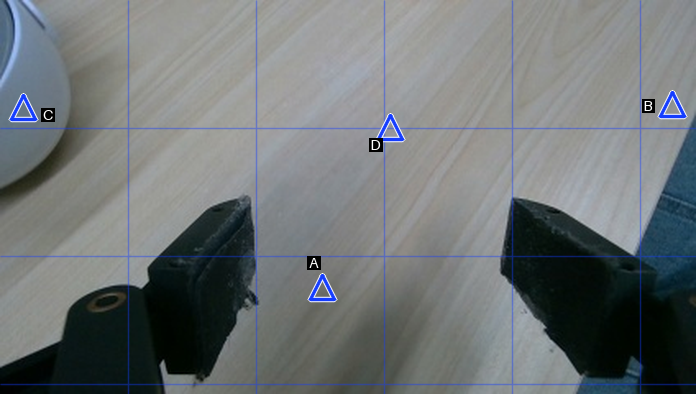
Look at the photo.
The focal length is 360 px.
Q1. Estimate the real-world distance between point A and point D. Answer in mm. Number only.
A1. 79

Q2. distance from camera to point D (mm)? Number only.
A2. 164

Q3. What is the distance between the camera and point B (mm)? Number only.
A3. 169

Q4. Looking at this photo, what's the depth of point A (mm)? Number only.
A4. 135

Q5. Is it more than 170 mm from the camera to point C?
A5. Nope

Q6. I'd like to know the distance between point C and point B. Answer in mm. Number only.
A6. 273

